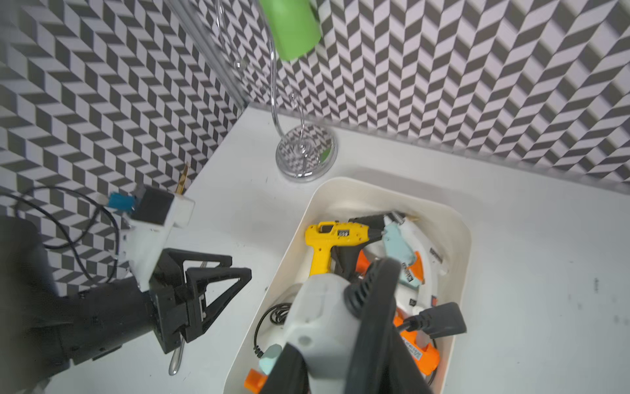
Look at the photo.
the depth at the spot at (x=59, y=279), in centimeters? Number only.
46.3
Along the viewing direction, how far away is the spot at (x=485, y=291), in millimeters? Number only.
344
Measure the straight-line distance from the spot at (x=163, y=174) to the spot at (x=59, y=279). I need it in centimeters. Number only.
28.1
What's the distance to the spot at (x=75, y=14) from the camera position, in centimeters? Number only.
36.9
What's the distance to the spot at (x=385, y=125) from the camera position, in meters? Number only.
0.496
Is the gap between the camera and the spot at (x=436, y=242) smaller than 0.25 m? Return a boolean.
false
